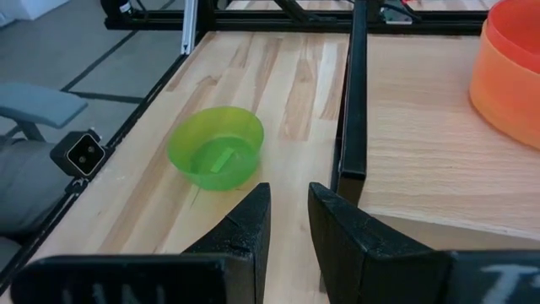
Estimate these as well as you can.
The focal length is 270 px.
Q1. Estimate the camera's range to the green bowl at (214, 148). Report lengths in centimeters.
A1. Around 38.6 cm

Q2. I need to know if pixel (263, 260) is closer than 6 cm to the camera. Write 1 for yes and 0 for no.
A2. 0

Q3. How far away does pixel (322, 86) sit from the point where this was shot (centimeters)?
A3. Around 47.0 cm

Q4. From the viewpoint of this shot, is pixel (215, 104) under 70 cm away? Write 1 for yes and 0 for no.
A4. 1

